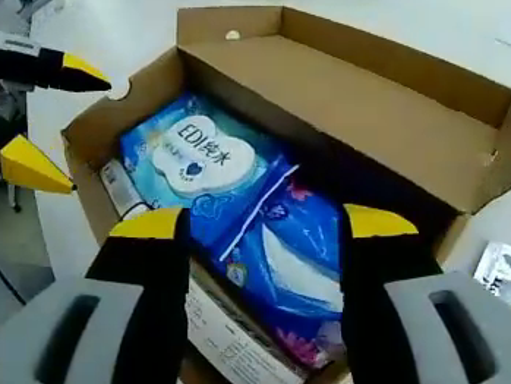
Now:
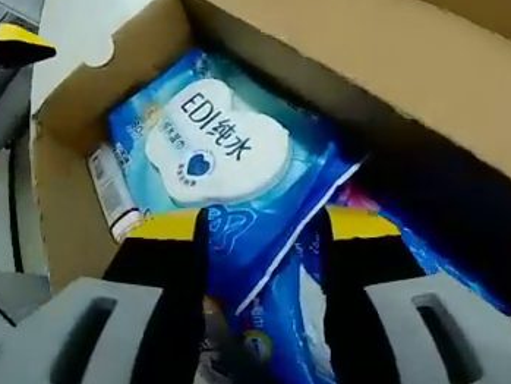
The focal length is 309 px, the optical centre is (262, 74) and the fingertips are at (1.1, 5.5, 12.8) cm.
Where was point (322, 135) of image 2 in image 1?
[275, 149]
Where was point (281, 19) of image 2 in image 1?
[253, 76]
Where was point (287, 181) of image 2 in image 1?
[254, 177]
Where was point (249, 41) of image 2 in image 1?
[229, 90]
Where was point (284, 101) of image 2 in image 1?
[251, 129]
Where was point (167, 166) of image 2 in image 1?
[171, 170]
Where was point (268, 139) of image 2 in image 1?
[241, 153]
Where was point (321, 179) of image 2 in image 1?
[274, 174]
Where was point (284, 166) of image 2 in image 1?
[252, 169]
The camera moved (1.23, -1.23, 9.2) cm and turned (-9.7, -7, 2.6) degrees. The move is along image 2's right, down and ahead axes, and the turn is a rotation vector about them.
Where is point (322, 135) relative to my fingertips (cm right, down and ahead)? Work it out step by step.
Match in image 1: (275, 149)
Lens distortion: small
With the camera's turn undone = (275, 149) rotated by (9.7, 7, -2.6) degrees = (315, 94)
Shift in y = 94 - 135 = -41 px
Pixels from centre = 94 - 74 = 20 px
Depth = (focal length * move down - pixels from centre * move ahead) / shift = (309 * (-1.23) - 20 * 9.2) / (-41) = (-380.07 - 184) / (-41) = -564.07 / (-41) = 13.8 cm
Right of the camera = (x - centre x) * depth / focal length = (322 - 262) * 13.8 / 309 = 2.7 cm
Down from the camera = (y - centre y) * depth / focal length = (135 - 74) * 13.8 / 309 = 2.7 cm
Offset = (right, down, depth) - fingertips = (2.7, 2.7, 13.8) - (1.1, 5.5, 12.8) = (1.6, -2.8, 1.0) cm
Would the fingertips close on that exact spot? no
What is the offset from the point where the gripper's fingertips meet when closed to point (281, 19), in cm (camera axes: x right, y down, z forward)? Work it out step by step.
Match in image 1: (253, 76)
Lens distortion: small
With the camera's turn undone = (253, 76) rotated by (9.7, 7, -2.6) degrees = (290, 23)
Shift in x = 290 - 281 = 9 px, too small to triangulate
Depth: about 15.4 cm
Right of the camera = (x - centre x) * depth / focal length = (281 - 262) * 15.4 / 309 = 0.9 cm
Down from the camera = (y - centre y) * depth / focal length = (19 - 74) * 15.4 / 309 = -2.7 cm
Offset = (right, down, depth) - fingertips = (0.9, -2.7, 15.4) - (1.1, 5.5, 12.8) = (-0.2, -8.2, 2.6) cm
Would the fingertips close on that exact spot? no
